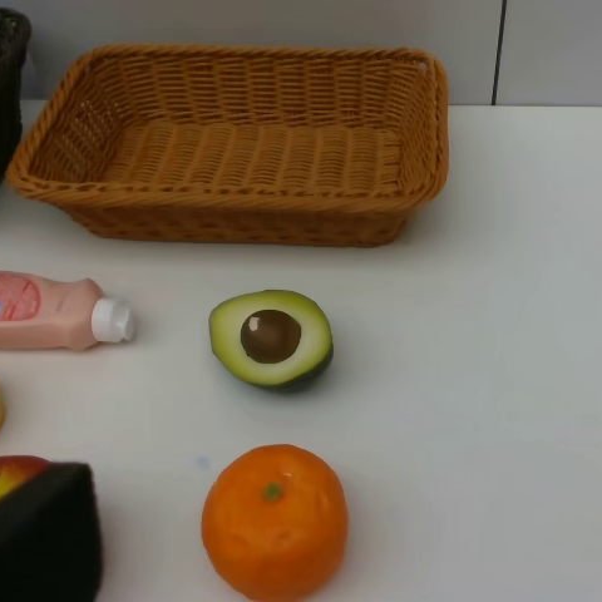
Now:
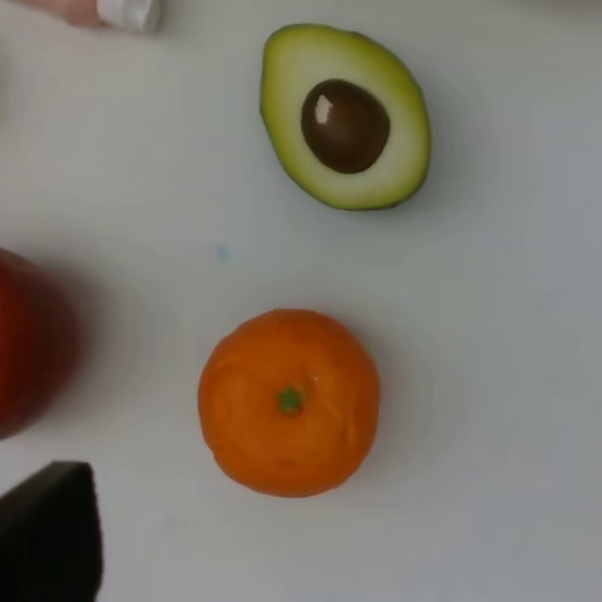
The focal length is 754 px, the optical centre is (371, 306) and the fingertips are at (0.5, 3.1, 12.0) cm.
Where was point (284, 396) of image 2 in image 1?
[267, 490]
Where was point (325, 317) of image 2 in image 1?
[286, 445]
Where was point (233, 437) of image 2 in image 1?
[235, 530]
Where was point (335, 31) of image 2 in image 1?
[253, 294]
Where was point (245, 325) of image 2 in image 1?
[228, 467]
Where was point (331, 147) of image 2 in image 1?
[264, 350]
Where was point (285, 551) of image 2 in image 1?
out of view
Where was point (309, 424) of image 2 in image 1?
[291, 502]
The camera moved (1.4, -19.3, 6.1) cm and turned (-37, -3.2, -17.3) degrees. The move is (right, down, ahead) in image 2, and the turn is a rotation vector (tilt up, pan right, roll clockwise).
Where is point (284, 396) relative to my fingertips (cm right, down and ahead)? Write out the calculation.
In image 1: (267, 490)
Lens distortion: small
With the camera's turn undone = (267, 490) rotated by (37, 3.2, 17.3) degrees = (331, -47)
Disparity in y = -47 - 396 = -443 px
Pixels from centre = -47 - 306 = -353 px
Depth = (focal length × move down - pixels from centre × move ahead) / disparity = (754 × (-19.3) - (-353) × 6.1) / (-443) = (-14552.2 - (-2153.3)) / (-443) = -12398.9 / (-443) = 28.0 cm
Right of the camera = (x - centre x) × depth / focal length = (284 - 371) × 28.0 / 754 = -3.2 cm
Down from the camera = (y - centre y) × depth / focal length = (396 - 306) × 28.0 / 754 = 3.3 cm
Offset = (right, down, depth) - fingertips = (-3.2, 3.3, 28.0) - (0.5, 3.1, 12.0) = (-3.7, 0.2, 16.0) cm
Between the fingers? no
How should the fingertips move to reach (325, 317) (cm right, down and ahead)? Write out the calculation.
In image 1: (286, 445)
Lens distortion: small
With the camera's turn undone = (286, 445) rotated by (37, 3.2, 17.3) degrees = (362, -92)
Disparity in y = -92 - 317 = -409 px
Pixels from centre = -92 - 306 = -398 px
Depth = (focal length × move down - pixels from centre × move ahead) / disparity = (754 × (-19.3) - (-398) × 6.1) / (-409) = (-14552.2 - (-2427.8)) / (-409) = -12124.4 / (-409) = 29.6 cm
Right of the camera = (x - centre x) × depth / focal length = (325 - 371) × 29.6 / 754 = -1.8 cm
Down from the camera = (y - centre y) × depth / focal length = (317 - 306) × 29.6 / 754 = 0.4 cm
Offset = (right, down, depth) - fingertips = (-1.8, 0.4, 29.6) - (0.5, 3.1, 12.0) = (-2.3, -2.7, 17.6) cm
Between the fingers? no
